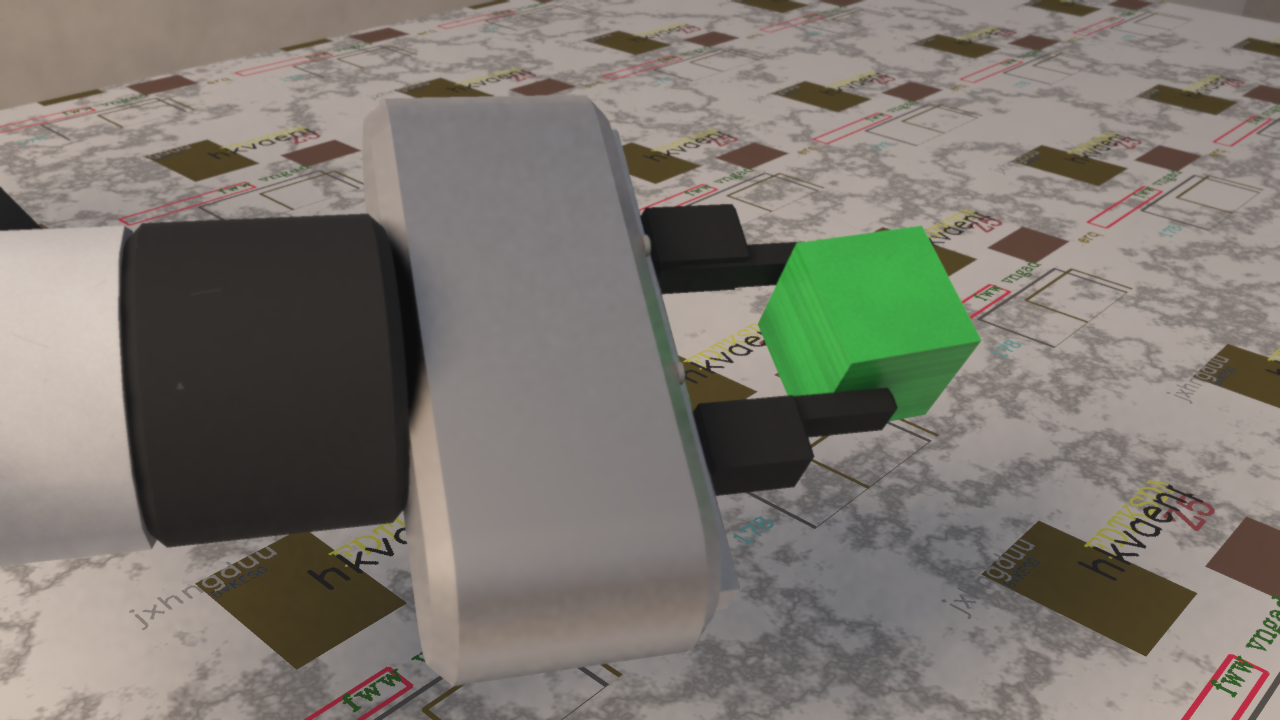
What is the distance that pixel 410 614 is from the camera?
424 millimetres

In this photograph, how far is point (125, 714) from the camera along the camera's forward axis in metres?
0.382

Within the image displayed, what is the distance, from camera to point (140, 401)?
0.227 meters

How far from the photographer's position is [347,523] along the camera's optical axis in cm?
25.7

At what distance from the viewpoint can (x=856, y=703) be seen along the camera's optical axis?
39.3 centimetres

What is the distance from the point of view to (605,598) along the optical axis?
0.236 metres

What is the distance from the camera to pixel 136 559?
0.445 meters

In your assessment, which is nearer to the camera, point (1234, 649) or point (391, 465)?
point (391, 465)

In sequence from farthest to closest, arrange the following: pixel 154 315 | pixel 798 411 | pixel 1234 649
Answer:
pixel 1234 649 → pixel 798 411 → pixel 154 315

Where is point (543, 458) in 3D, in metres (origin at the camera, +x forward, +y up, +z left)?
(0.242, -0.019, 0.019)

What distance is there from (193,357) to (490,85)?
2.399ft

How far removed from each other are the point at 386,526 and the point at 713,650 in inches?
5.29

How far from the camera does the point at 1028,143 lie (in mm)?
848

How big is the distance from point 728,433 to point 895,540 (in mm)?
214

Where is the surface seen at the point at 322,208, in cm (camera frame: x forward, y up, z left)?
(72.3, 8.8, 18.4)

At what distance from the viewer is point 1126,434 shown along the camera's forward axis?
0.533 m

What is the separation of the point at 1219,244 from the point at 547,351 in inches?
22.61

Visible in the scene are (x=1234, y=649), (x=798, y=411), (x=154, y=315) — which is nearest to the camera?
(x=154, y=315)

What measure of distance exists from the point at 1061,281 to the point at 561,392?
1.567ft

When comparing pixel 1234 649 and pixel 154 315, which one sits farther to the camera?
pixel 1234 649

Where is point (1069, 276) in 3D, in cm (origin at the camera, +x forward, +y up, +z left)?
(66.7, 4.5, -22.9)

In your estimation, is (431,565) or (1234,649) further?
(1234,649)

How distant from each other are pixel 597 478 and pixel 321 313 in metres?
0.061
